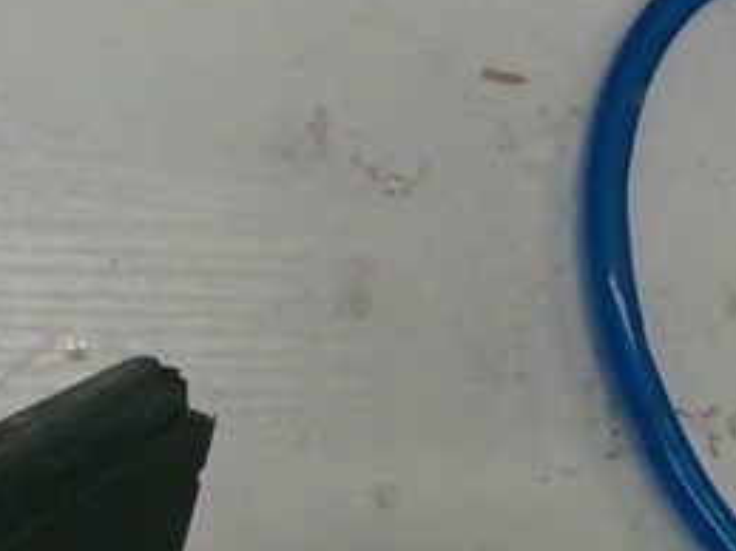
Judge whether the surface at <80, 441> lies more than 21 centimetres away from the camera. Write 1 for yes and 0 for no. 0
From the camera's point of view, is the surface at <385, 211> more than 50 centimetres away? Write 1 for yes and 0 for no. 0
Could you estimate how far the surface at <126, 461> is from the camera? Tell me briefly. Around 13.4 centimetres.
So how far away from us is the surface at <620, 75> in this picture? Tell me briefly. Depth: 31.9 centimetres.
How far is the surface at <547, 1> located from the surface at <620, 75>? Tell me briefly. Roughly 2.8 centimetres.
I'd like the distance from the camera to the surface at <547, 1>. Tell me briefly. Estimated at 32.5 centimetres.
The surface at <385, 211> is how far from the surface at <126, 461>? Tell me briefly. About 17.9 centimetres.
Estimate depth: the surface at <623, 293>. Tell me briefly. Roughly 30.7 centimetres from the viewpoint.
